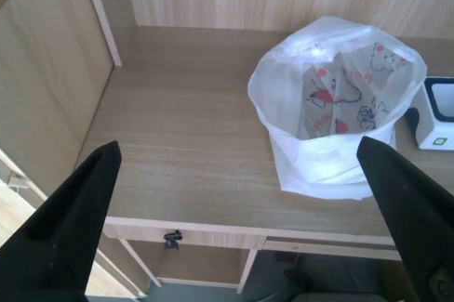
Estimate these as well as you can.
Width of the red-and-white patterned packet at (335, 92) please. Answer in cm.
23.9 centimetres
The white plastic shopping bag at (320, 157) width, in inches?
9.4 inches
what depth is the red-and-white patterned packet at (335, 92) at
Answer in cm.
57.1 centimetres
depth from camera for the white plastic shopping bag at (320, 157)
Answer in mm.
394 millimetres
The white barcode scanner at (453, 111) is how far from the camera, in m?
0.479 metres
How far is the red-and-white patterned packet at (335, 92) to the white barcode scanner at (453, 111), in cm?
17.9 centimetres
